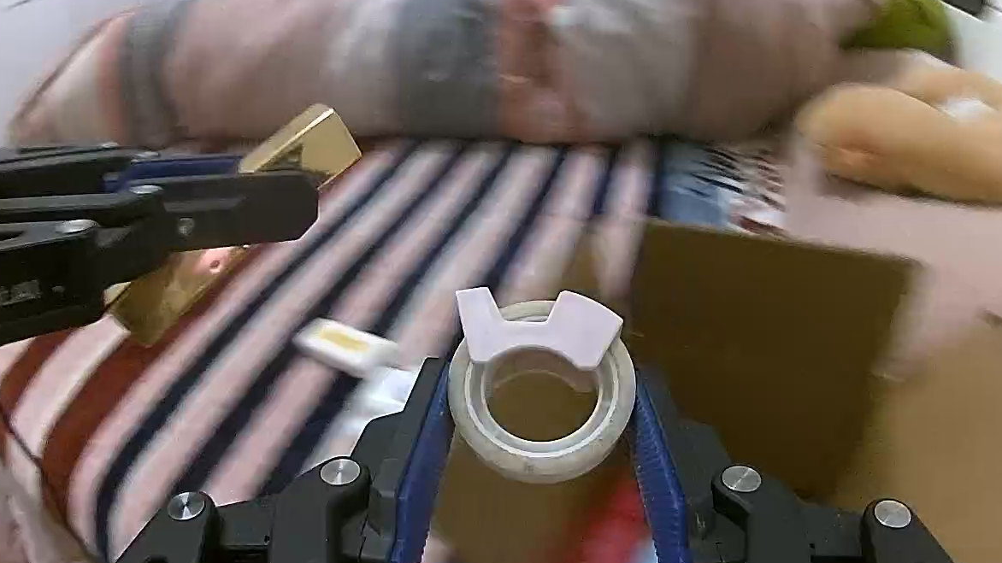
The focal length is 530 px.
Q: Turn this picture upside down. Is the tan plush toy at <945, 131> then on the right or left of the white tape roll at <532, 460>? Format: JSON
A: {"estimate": "left"}
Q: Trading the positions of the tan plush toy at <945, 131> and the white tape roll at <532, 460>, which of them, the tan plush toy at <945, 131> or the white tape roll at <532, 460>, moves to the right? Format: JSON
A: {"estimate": "the white tape roll"}
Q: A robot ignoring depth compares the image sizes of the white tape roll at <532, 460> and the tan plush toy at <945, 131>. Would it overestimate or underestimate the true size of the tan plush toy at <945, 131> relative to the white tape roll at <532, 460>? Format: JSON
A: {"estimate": "underestimate"}
